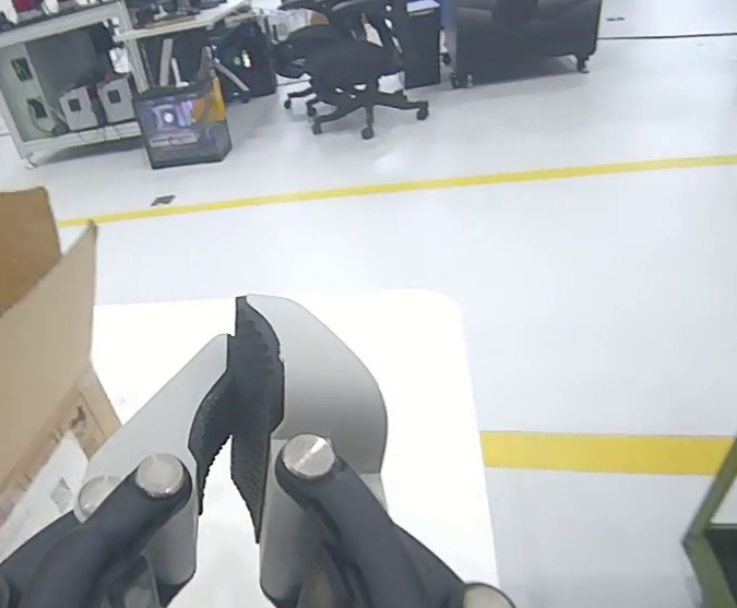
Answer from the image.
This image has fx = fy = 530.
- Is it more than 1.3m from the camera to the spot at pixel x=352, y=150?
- Yes
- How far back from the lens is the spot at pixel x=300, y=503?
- 0.08m
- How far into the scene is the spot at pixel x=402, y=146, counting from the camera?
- 2.80m
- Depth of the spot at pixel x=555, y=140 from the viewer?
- 2.63m
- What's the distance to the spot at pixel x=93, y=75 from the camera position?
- 3.39m
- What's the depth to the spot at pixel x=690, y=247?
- 1.83m
